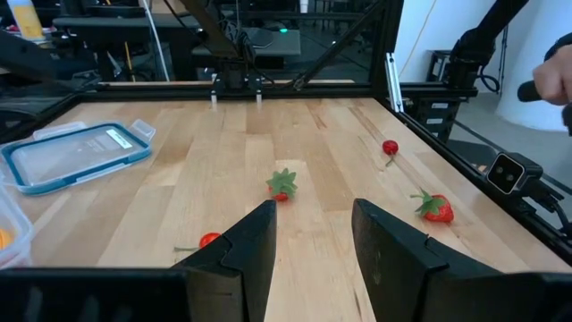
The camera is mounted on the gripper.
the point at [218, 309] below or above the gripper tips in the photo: below
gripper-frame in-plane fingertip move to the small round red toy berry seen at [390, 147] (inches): 6 right / 3 down
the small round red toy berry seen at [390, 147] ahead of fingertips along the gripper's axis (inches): 14
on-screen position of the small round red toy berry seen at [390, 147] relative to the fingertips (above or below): above
